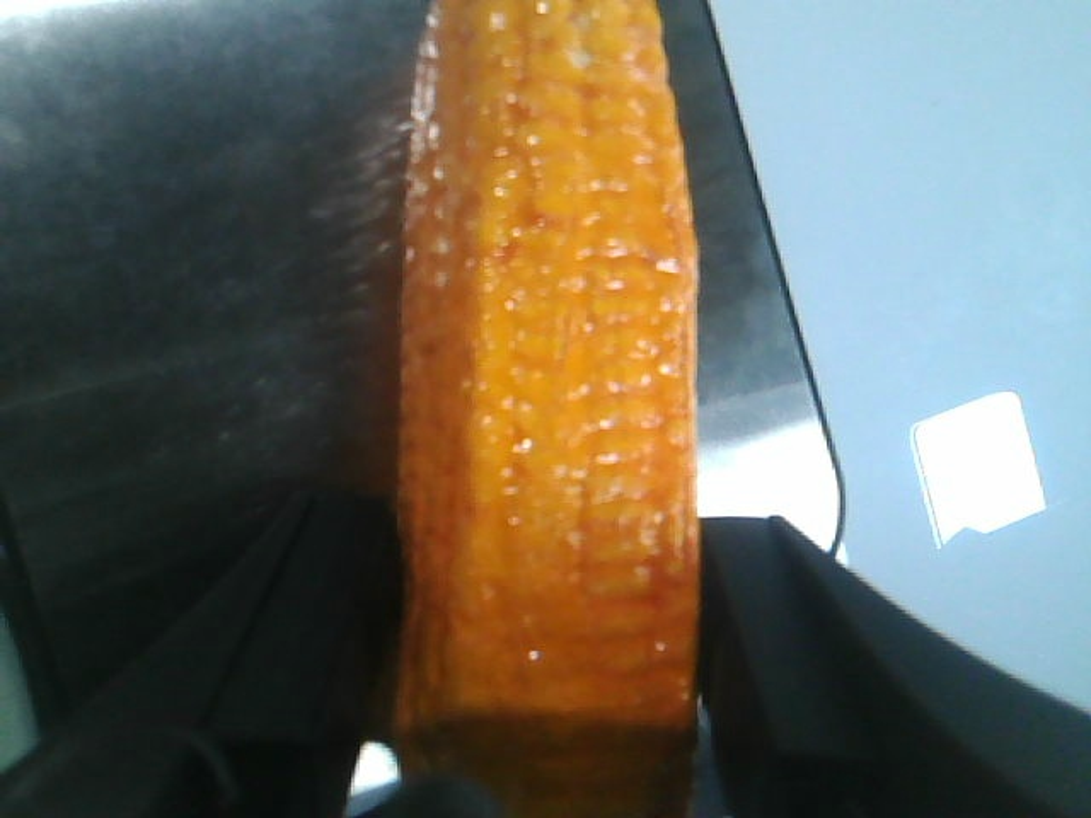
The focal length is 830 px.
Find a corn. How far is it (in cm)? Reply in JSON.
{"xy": [548, 518], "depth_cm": 9.7}
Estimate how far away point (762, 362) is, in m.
0.159
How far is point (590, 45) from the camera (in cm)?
10.7
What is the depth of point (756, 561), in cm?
10.1
